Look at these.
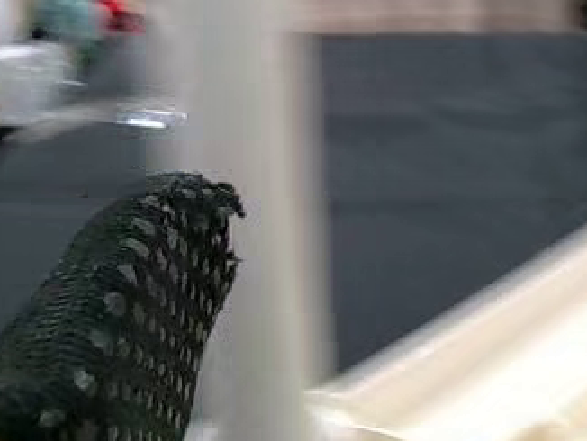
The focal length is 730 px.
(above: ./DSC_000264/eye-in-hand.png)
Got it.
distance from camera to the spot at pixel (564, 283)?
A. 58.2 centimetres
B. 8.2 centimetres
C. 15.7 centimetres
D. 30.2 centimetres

D. 30.2 centimetres

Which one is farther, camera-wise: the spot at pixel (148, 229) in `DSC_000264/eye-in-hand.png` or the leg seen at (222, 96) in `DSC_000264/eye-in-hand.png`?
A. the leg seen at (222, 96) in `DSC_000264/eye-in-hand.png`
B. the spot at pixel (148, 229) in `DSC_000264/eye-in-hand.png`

A. the leg seen at (222, 96) in `DSC_000264/eye-in-hand.png`

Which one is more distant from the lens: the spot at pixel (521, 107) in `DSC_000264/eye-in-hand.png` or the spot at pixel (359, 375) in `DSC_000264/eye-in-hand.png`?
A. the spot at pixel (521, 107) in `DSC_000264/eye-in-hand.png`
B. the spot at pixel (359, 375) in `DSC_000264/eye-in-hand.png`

A. the spot at pixel (521, 107) in `DSC_000264/eye-in-hand.png`

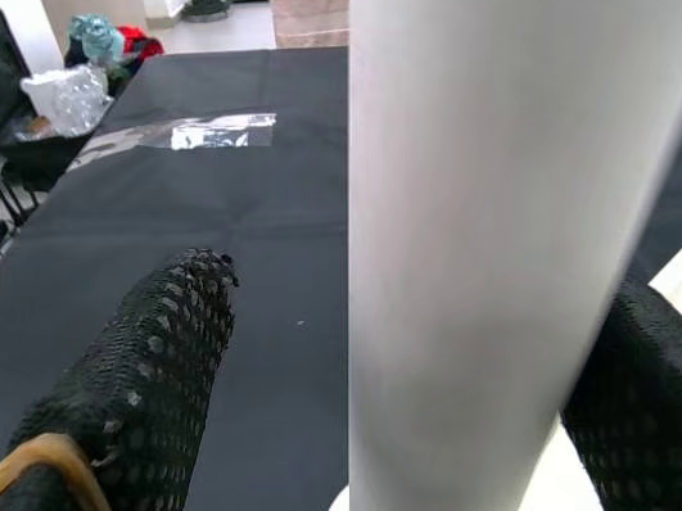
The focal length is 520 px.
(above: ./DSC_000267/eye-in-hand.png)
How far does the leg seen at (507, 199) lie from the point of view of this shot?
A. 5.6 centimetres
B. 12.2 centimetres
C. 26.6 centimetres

A. 5.6 centimetres

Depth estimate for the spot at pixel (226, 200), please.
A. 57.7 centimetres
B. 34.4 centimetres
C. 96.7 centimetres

B. 34.4 centimetres

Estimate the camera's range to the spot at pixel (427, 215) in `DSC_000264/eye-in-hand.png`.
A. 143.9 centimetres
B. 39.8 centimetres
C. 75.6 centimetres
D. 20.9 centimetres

B. 39.8 centimetres

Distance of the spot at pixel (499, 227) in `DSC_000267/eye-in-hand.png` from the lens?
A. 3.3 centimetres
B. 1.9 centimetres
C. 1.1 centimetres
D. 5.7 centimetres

D. 5.7 centimetres

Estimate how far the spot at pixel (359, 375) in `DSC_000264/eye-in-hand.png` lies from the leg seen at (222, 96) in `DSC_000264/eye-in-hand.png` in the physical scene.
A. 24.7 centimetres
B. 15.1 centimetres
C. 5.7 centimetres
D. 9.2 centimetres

B. 15.1 centimetres

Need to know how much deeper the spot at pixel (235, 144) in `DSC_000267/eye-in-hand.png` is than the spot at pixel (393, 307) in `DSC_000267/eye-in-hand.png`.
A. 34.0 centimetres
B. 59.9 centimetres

A. 34.0 centimetres

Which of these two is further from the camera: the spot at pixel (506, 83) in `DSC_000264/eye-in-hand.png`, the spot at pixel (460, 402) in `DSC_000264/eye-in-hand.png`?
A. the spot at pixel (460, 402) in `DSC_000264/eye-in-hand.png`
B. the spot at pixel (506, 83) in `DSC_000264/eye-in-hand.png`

B. the spot at pixel (506, 83) in `DSC_000264/eye-in-hand.png`

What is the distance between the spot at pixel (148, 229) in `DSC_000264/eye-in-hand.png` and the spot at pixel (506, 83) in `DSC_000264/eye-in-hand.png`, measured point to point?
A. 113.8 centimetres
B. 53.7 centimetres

B. 53.7 centimetres

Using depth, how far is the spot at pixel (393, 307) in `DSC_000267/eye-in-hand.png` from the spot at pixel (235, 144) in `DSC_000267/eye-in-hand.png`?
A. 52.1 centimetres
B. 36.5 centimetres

B. 36.5 centimetres

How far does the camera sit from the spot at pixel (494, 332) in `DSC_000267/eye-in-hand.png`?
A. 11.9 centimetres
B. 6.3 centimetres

B. 6.3 centimetres

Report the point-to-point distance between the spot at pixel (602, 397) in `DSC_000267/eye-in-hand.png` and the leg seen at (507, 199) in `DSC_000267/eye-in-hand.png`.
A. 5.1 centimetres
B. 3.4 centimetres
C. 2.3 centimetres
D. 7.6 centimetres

B. 3.4 centimetres

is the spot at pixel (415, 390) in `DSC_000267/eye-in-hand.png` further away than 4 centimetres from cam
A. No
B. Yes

B. Yes

